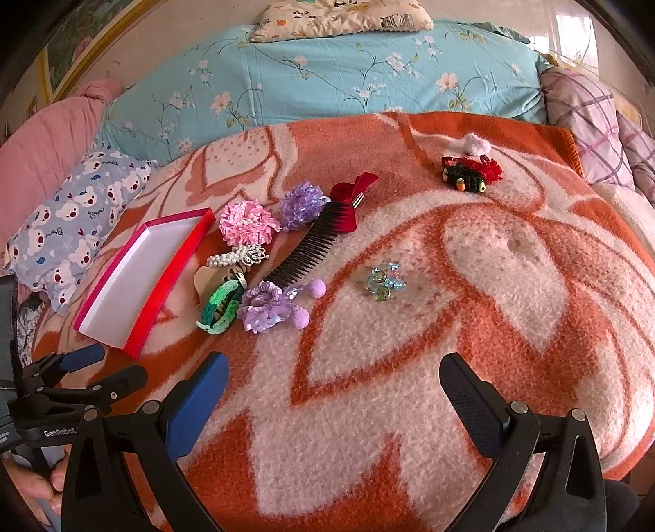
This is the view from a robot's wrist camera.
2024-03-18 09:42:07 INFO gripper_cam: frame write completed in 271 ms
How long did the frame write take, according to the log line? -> The frame write took 271 ms.
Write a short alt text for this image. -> Hair accessories, a comb and an open box on a patterned blanket, seen between black grippers.
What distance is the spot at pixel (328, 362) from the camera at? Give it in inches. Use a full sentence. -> As far as I can tell, the spot at pixel (328, 362) is 7.2 inches from the camera.
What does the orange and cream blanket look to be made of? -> Soft, fuzzy fabric, like fleece
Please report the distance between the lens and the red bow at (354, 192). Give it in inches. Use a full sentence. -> The estimated depth of the red bow at (354, 192) from the camera is 13.0 inches.
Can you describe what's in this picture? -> Black gripper jaws reach over an orange and cream blanket on a bed, where colourful hair accessories, a black comb and an open red-edged box are laid out, with pillows and bedding around them.
